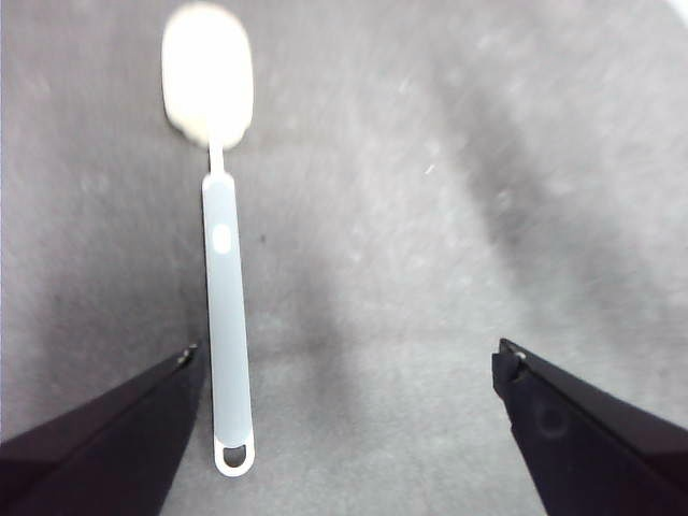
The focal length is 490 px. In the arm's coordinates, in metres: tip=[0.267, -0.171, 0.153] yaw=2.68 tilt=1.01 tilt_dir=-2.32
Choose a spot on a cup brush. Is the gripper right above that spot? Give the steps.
Cup brush: at (223, 280)
Going straight down, the gripper lands at: (235, 461)
Gap right in the image ≈ -0.024 m
Gap up in the image ≈ 0.086 m
Image right, in the arm's axes = (cos(yaw), sin(yaw)) = (cos(2.68), sin(2.68)) = (-0.895, 0.445)
Image up, in the arm's axes = (-sin(yaw), cos(yaw)) = (-0.445, -0.895)
Move = gap right × image right + gap up × image up = -0.024 × (-0.895, 0.445) + 0.086 × (-0.445, -0.895) = (-0.017, -0.088) m
Goal = tip + move = (0.267, -0.171) + (-0.017, -0.088) = (0.250, -0.259) m
Length of the move = √((-0.017)² + (-0.088)²) = 0.090 m
Lined up (within 0.02 m)? 0.090 ≥ 0.02, so no
